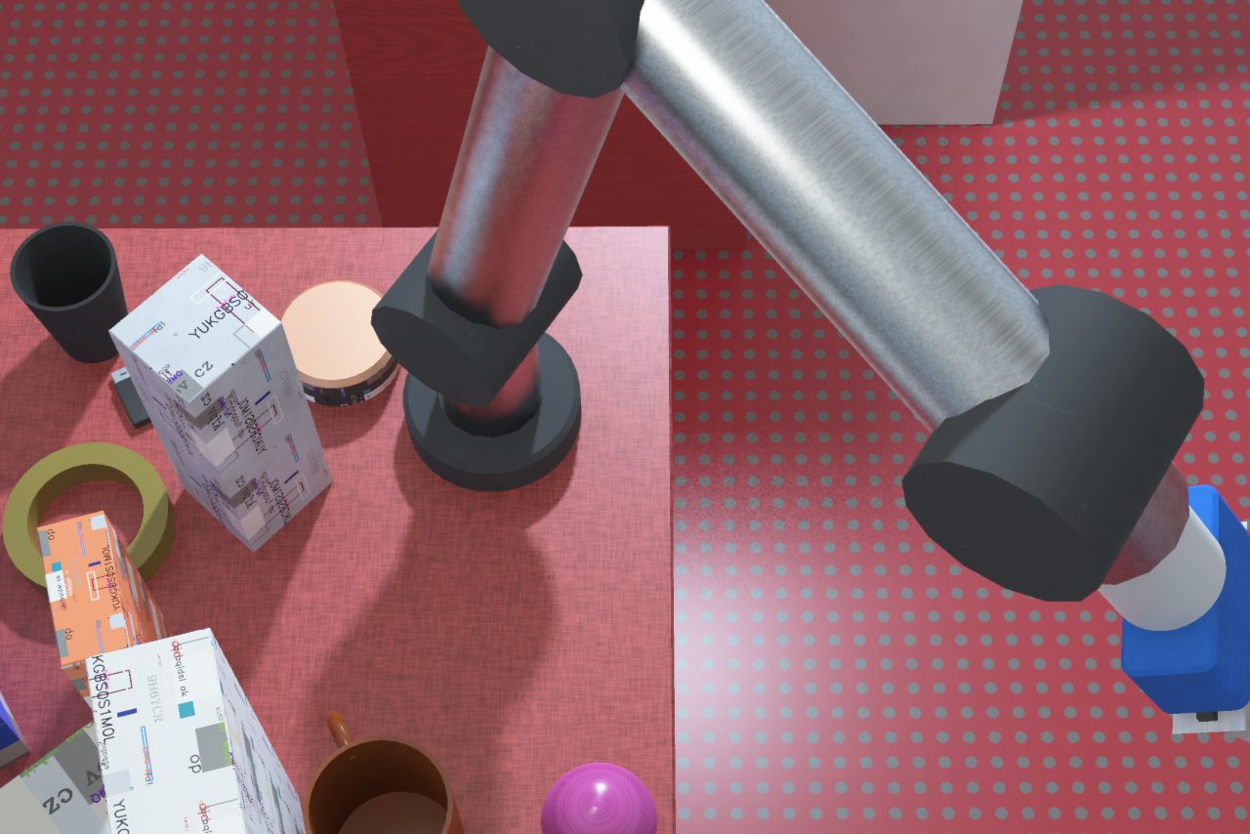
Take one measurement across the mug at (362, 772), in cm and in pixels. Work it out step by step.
Real span ≈ 7.4 cm
Endpoints: (315, 772), (444, 772)
Span in the image = 444 - 315 = 129 px
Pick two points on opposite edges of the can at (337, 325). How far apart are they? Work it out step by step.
Real span ≈ 8.8 cm
Endpoints: (322, 283), (364, 401)
Span in the image = √((364 - 322)² + (401 - 283)²) = 125 px
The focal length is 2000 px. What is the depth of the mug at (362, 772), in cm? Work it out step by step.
Distance = focal length × real span / span in the image = 2000 × 7.4 / 129 = 114.7 cm
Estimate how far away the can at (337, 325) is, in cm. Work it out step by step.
Distance = focal length × real span / span in the image = 2000 × 8.8 / 125 = 140.8 cm
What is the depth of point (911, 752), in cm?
215.2
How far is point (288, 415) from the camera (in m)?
1.231
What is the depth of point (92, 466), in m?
1.323
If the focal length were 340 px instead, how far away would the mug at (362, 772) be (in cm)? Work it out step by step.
Distance = focal length × real span / span in the image = 340 × 7.4 / 129 = 19.5 cm
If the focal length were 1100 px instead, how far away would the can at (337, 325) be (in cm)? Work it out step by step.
Distance = focal length × real span / span in the image = 1100 × 8.8 / 125 = 77.4 cm
